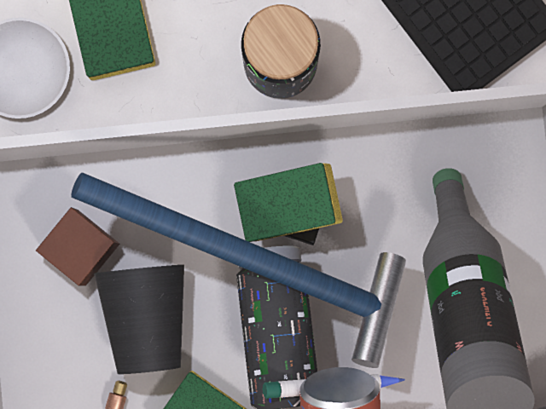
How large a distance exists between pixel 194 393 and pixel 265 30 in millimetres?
369

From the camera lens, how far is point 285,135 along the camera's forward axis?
1514 mm

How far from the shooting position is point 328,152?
1513 millimetres

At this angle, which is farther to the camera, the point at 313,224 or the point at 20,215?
the point at 20,215

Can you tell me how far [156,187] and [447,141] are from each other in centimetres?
30.2

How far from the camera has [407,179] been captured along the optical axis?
151.1 cm

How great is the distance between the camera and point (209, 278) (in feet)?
4.94

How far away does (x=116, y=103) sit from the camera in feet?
4.98

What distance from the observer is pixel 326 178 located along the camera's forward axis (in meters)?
1.41

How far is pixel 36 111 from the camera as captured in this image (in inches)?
58.92

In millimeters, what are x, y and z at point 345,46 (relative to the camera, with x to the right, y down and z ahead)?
(74, -163, 1522)

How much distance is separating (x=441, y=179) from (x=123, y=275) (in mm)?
333

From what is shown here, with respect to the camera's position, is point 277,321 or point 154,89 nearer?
point 277,321

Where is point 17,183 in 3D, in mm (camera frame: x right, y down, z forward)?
(-262, -21, 1512)

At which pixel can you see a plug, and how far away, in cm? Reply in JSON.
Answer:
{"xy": [117, 396], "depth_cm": 148.1}

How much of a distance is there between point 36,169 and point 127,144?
108 mm

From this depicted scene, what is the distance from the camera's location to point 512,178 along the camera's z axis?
151.1 cm

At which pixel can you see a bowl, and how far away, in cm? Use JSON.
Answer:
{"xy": [31, 67], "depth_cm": 151.7}
